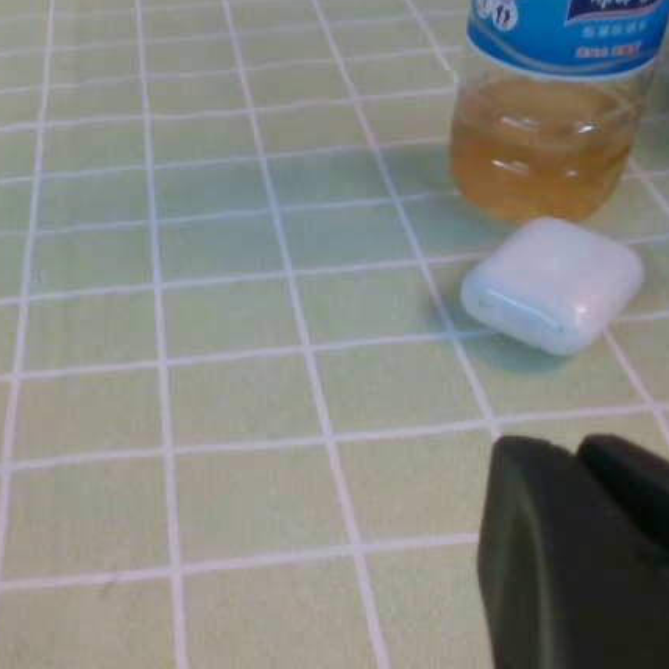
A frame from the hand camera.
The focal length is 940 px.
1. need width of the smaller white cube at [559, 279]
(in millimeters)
about 43 millimeters
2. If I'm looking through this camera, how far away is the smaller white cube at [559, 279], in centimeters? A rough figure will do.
about 30 centimeters
